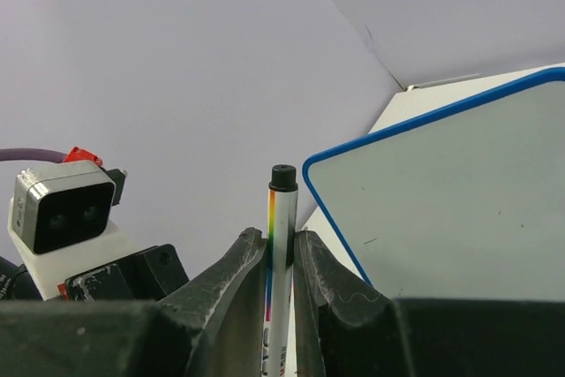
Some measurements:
I wonder which is closer to the gripper fingertips, the marker at <283, 187> or the whiteboard at <481, 199>.
Answer:
The marker.
